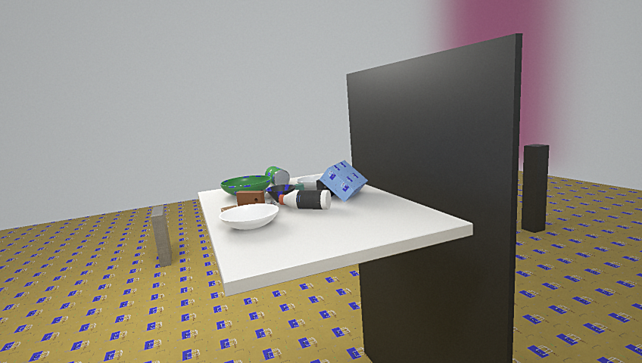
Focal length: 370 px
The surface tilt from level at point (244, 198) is 90°.
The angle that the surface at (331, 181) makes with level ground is 90°.
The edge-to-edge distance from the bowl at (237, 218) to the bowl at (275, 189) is 10.8 centimetres.
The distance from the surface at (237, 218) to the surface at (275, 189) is 24.0 centimetres.
